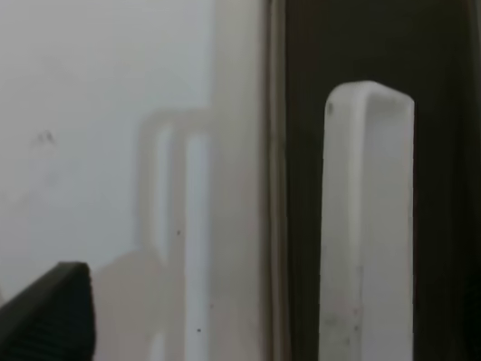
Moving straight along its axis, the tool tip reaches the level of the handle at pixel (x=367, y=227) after 3 centimetres.
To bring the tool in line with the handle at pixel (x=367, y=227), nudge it right.
